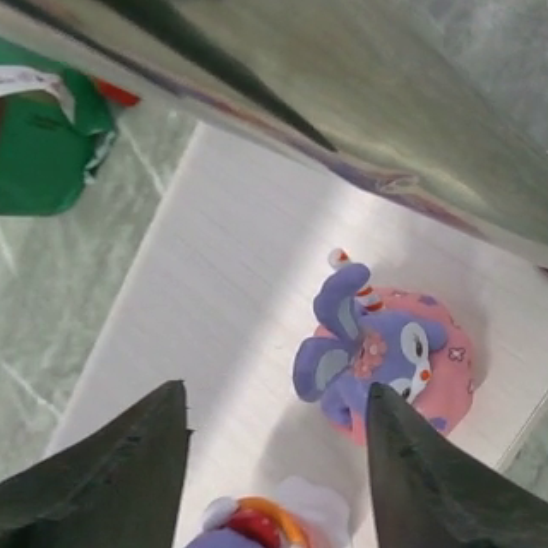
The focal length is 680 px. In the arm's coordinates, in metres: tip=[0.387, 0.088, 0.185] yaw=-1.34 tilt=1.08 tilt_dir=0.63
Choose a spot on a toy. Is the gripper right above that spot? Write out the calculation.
Toy: at (394, 338)
Going straight down, the gripper lands at: (439, 392)
Offset right in the picture ≈ -0.003 m
Offset up in the picture ≈ 0.016 m
Picture right, in the arm's axes = (cos(yaw), sin(yaw)) = (cos(-1.34), sin(-1.34)) = (0.229, -0.973)
Picture up, in the arm's axes = (-sin(yaw), cos(yaw)) = (0.973, 0.229)
Move = offset right × picture right + offset up × picture up = -0.003 × (0.229, -0.973) + 0.016 × (0.973, 0.229) = (0.015, 0.007) m
Goal = tip + move = (0.387, 0.088) + (0.015, 0.007) = (0.402, 0.095) m
Distance to move = √(0.015² + 0.007²) = 0.017 m
Lined up (within 0.02 m)? 0.017 < 0.02, so yes
